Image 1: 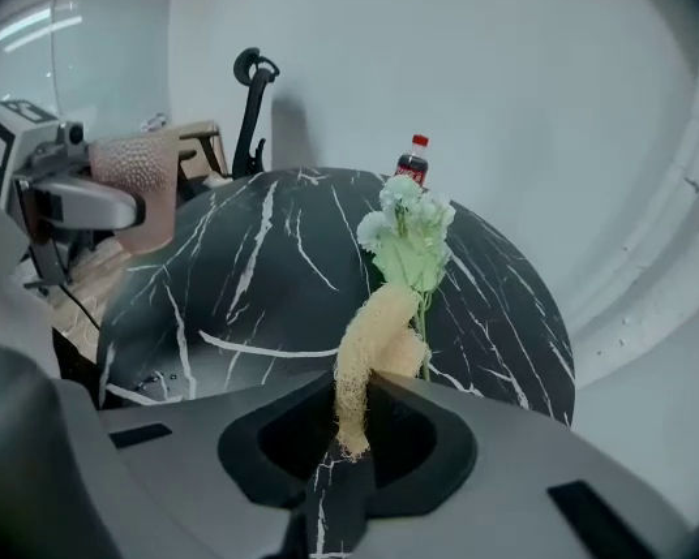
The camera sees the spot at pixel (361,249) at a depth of 303 mm.
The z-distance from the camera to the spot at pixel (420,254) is 193 mm.
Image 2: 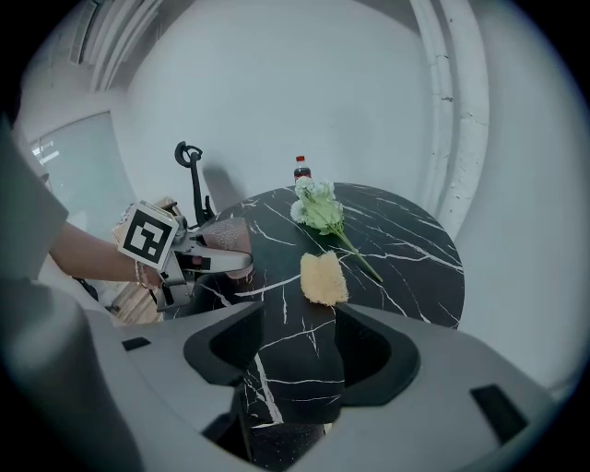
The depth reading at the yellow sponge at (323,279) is 199 mm.
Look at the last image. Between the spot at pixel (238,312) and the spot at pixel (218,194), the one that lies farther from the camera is the spot at pixel (218,194).
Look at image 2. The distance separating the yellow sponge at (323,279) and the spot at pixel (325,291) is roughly 19 mm.
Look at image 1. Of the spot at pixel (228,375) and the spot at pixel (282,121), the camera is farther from the spot at pixel (282,121).
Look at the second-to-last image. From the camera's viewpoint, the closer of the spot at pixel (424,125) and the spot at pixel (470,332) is the spot at pixel (470,332).
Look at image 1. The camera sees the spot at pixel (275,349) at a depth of 182 mm.
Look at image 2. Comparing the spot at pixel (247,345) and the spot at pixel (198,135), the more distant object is the spot at pixel (198,135).
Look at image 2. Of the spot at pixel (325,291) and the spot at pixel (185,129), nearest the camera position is the spot at pixel (325,291).
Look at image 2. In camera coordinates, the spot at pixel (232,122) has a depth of 764 mm.
